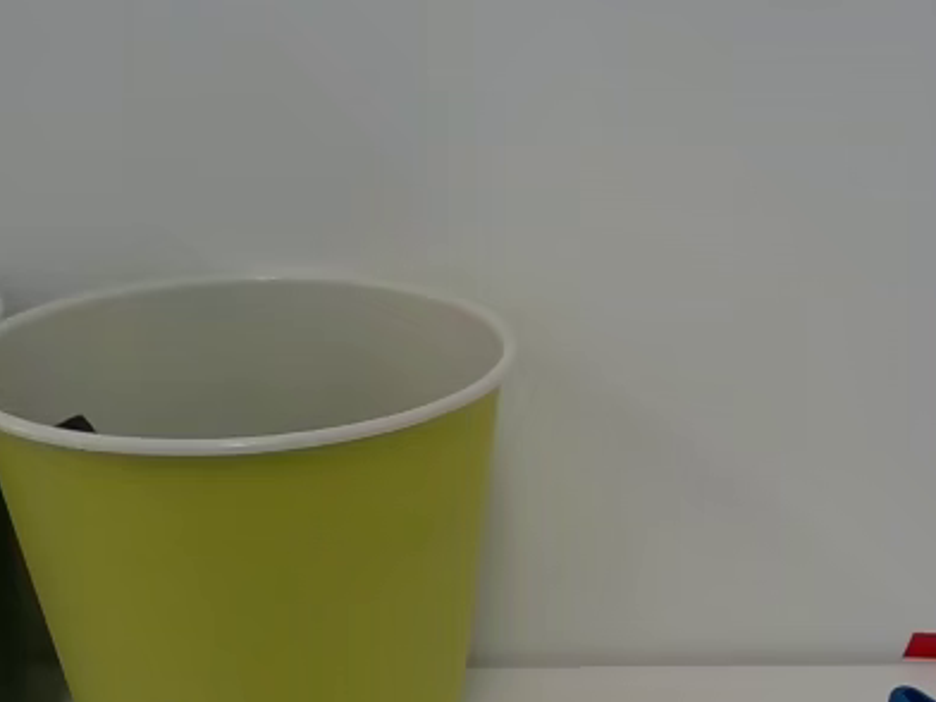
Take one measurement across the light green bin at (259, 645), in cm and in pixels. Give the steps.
Actual span ≈ 16.5 cm
Opposite edges: (39, 598), (473, 598)
Apparent span = 473 - 39 = 434 px
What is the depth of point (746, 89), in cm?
42.4
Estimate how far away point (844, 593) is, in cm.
55.4
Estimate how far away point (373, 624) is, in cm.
34.0
